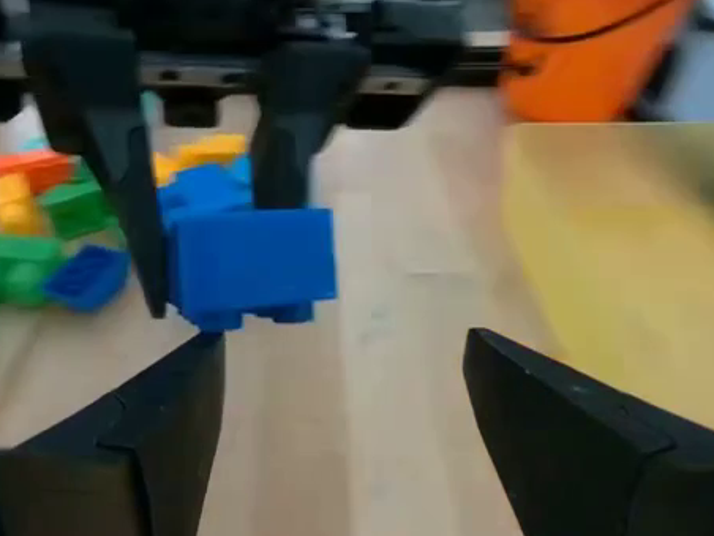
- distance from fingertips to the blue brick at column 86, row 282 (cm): 24.9
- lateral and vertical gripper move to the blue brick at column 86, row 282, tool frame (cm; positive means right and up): -14.2, -6.7
